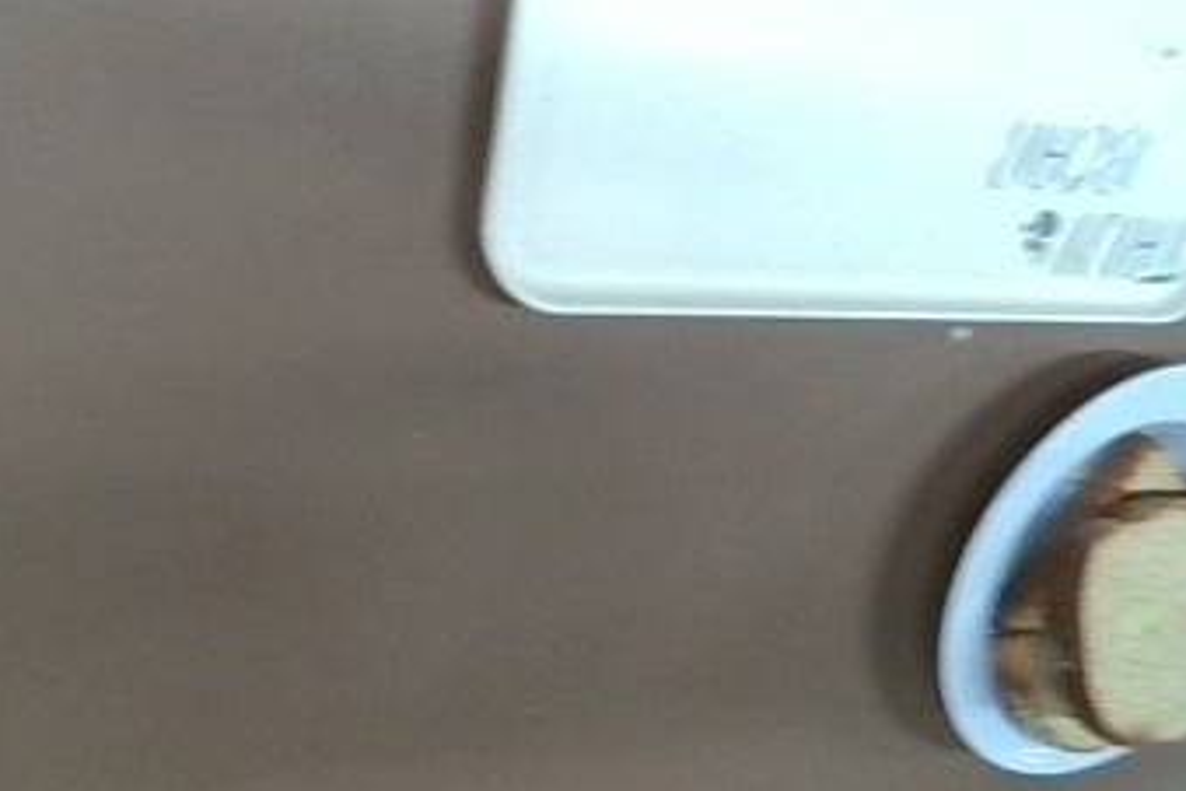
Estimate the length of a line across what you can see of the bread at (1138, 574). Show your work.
Actual size ≈ 13.5 cm
Endpoints: (1126, 443), (1153, 739)
Size in pixels = √((1153 - 1126)² + (739 - 443)²) = 297 px
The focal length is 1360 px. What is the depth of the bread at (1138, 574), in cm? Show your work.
Distance = focal length × actual size / size in pixels = 1360 × 13.5 / 297 = 61.8 cm
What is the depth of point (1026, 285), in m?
0.597
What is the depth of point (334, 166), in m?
0.458
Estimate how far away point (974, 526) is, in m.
0.644
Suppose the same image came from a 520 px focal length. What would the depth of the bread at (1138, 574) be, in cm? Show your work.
Distance = focal length × actual size / size in pixels = 520 × 13.5 / 297 = 23.6 cm
